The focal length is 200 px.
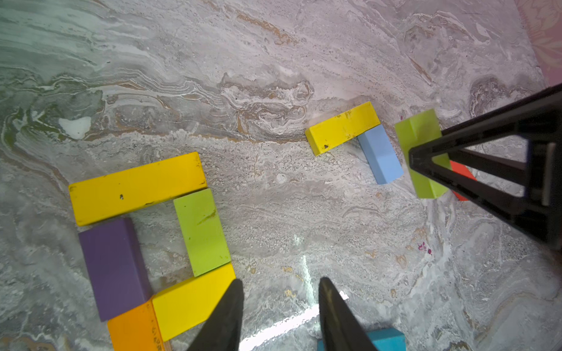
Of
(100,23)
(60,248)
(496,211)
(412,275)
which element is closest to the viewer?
(496,211)

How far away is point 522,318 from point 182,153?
0.471 metres

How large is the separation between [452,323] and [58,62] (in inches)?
18.50

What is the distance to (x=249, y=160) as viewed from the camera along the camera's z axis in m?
0.202

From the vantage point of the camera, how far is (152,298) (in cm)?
15.2

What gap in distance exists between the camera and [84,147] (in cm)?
16.5

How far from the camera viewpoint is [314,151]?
0.219 m

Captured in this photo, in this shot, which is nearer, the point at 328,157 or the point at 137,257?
the point at 137,257

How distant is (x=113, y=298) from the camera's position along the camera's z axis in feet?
0.473

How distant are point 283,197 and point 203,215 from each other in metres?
0.077

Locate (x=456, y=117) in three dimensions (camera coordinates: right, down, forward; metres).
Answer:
(0.261, -0.081, 0.300)

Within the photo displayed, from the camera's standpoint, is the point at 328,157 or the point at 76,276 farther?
the point at 328,157

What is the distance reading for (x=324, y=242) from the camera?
21.2 centimetres

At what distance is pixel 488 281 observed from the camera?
0.882 ft

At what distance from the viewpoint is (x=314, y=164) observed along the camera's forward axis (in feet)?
0.728

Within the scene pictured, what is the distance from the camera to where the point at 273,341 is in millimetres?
184

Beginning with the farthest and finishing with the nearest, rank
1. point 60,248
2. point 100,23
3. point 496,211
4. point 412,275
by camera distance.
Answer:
point 412,275
point 100,23
point 60,248
point 496,211

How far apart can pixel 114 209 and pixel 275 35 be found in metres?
0.226

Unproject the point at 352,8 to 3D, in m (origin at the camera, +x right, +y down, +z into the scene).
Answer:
(0.097, -0.212, 0.273)

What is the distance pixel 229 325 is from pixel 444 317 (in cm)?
29.0

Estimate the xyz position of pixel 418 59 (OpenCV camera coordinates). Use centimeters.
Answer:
(20.1, -15.9, 29.5)

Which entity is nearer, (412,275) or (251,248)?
(251,248)

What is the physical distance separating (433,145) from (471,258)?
0.229 metres
